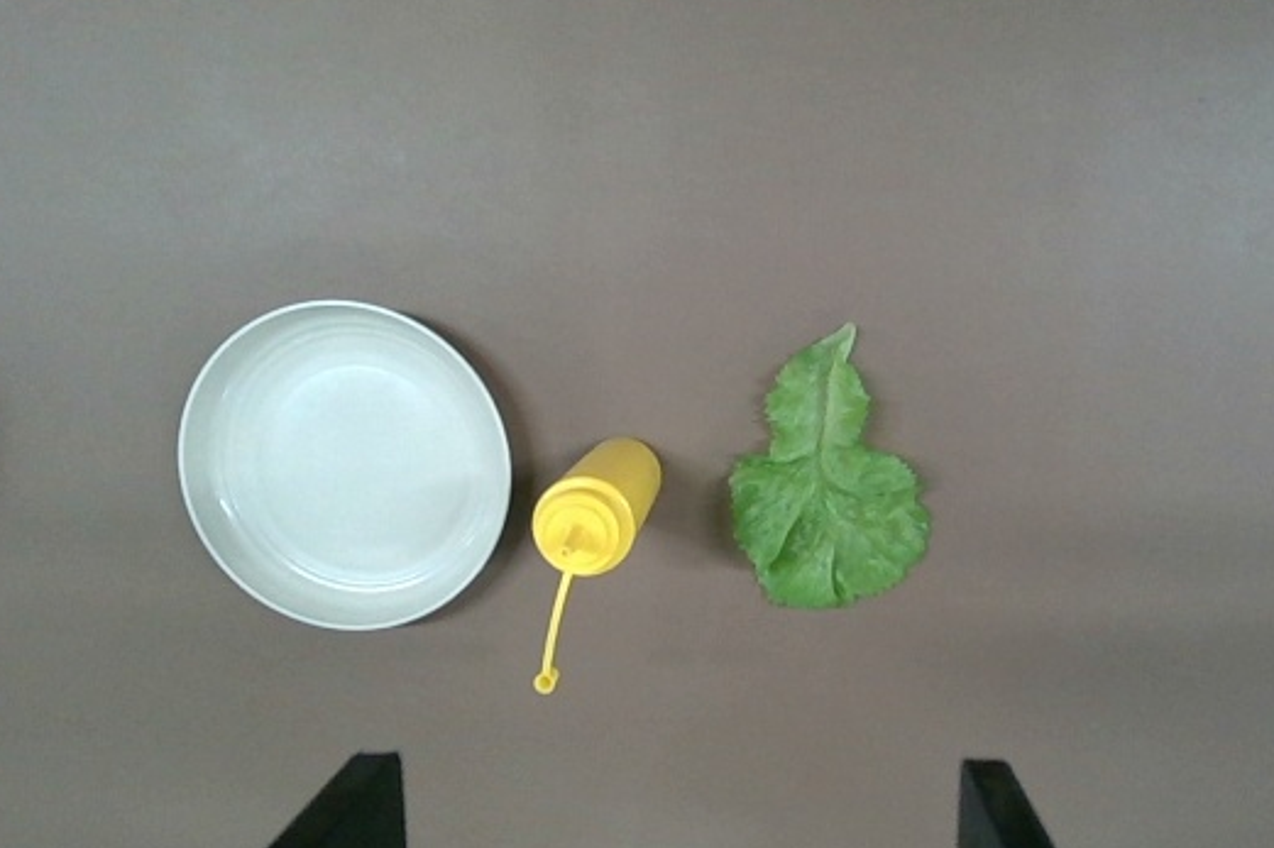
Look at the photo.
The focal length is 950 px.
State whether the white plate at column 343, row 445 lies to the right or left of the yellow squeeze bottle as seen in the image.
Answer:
Left
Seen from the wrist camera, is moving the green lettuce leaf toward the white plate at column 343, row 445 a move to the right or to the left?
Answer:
Left
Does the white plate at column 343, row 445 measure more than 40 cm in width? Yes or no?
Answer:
No
